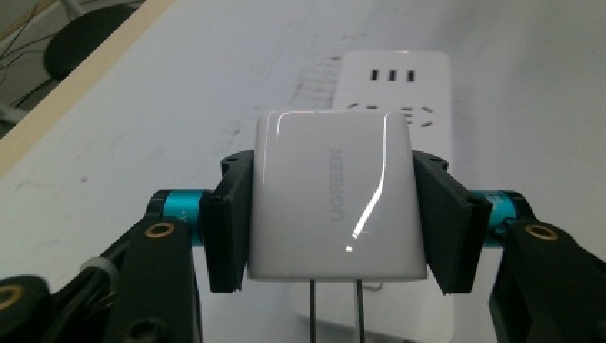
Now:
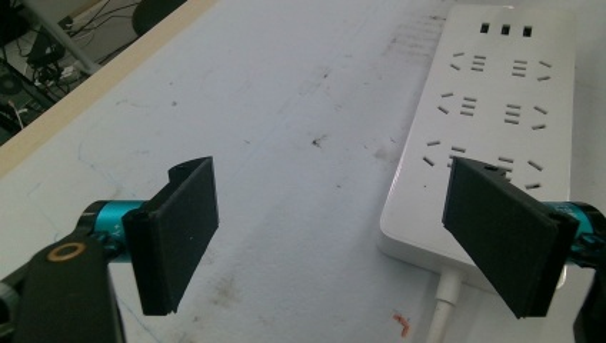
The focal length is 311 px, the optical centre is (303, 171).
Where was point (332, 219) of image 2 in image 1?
[253, 290]
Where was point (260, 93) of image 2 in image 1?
[173, 158]
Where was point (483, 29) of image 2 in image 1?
[373, 75]
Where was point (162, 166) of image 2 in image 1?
[77, 254]
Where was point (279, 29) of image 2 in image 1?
[188, 83]
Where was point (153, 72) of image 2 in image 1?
[58, 144]
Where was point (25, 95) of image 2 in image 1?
out of view
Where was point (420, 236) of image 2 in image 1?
[328, 308]
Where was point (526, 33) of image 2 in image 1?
[410, 78]
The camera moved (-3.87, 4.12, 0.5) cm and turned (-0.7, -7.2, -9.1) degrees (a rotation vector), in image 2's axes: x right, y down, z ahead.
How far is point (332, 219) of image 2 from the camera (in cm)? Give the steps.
Same point in image 1: (253, 290)
Lens distortion: small
Corrected for the turn = (253, 290) rotated by (0.7, 7.2, 9.1) degrees = (275, 278)
Disparity in y = 278 - 219 = 59 px
Pixels from centre = 278 - 171 = 107 px
Depth = (focal length * move down - pixels from centre * move ahead) / disparity = (311 * 4.12 - 107 * 0.5) / 59 = (1281.32 - 53.5) / 59 = 1227.82 / 59 = 20.8 cm
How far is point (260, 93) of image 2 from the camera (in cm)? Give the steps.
Same point in image 1: (173, 158)
Lens distortion: small
Corrected for the turn = (173, 158) rotated by (0.7, 7.2, 9.1) degrees = (220, 138)
Disparity in y = 138 - 93 = 45 px
Pixels from centre = 138 - 171 = -33 px
Depth = (focal length * move down - pixels from centre * move ahead) / disparity = (311 * 4.12 - (-33) * 0.5) / 45 = (1281.32 - (-16.5)) / 45 = 1297.82 / 45 = 28.8 cm
